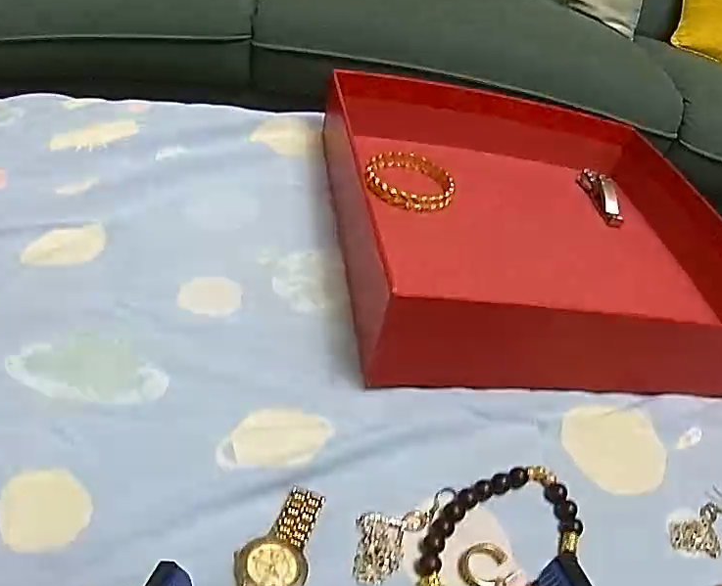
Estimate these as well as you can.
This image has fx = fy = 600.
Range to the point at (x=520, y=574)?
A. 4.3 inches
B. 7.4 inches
B.
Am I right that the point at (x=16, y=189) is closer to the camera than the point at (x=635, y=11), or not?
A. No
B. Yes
B.
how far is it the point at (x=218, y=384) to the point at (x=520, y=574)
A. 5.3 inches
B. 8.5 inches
A.
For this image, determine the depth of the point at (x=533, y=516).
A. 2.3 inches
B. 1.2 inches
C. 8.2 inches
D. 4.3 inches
C.
